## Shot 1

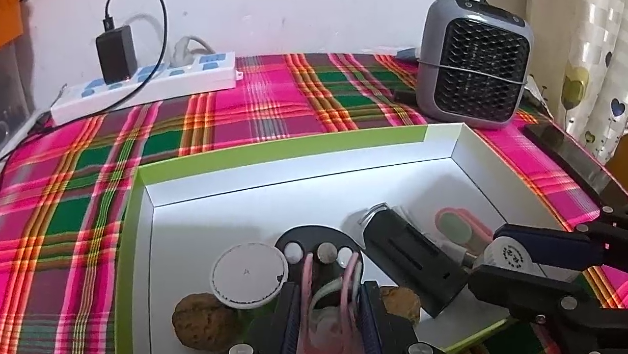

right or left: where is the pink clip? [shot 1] Right.
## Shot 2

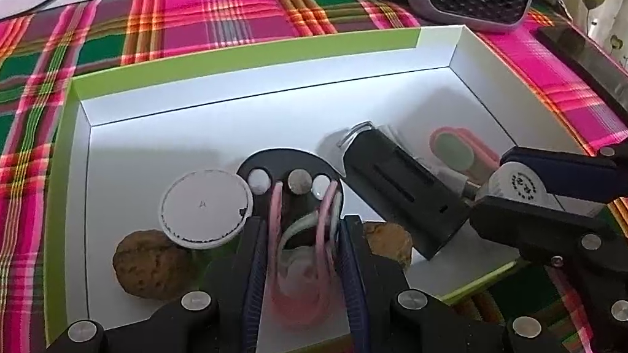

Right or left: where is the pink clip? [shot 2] Right.
